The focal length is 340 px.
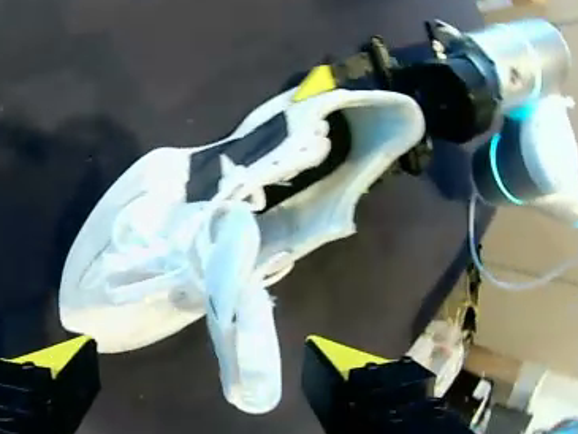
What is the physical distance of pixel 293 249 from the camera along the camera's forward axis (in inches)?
8.15

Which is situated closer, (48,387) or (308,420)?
(48,387)

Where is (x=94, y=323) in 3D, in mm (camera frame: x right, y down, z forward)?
(-114, 67, 170)

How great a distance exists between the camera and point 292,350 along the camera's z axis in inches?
13.46

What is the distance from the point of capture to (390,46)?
0.399 meters

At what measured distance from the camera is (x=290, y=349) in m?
0.340

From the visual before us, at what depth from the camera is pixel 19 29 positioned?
0.157m

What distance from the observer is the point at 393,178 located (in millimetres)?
412

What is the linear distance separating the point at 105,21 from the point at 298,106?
16.3 cm

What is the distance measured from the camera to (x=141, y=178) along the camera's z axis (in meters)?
0.211

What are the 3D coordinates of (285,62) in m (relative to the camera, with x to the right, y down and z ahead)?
(0.003, -0.147, 0.299)

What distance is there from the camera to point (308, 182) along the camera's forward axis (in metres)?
0.280

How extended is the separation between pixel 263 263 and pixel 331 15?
0.298 metres

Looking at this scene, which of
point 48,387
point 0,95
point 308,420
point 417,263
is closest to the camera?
point 48,387

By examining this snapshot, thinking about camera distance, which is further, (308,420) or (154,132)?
(308,420)

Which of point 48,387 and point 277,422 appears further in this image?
point 277,422

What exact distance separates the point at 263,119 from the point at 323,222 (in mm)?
110

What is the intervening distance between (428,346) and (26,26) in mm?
2297

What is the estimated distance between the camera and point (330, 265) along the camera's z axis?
1.173 ft

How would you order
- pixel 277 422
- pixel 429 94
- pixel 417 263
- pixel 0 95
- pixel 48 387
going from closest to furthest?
pixel 48 387 → pixel 0 95 → pixel 429 94 → pixel 277 422 → pixel 417 263

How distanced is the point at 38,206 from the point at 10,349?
0.119 meters

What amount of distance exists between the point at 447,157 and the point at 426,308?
241 mm

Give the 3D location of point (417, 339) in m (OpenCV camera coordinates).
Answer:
(0.226, 0.200, 0.512)
